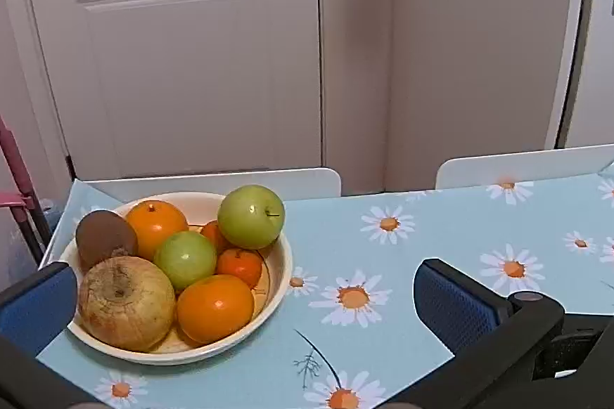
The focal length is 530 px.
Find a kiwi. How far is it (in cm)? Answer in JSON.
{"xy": [105, 235], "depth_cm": 41.0}
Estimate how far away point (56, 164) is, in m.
1.54
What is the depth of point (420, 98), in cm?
114.5
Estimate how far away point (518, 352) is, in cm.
7.3
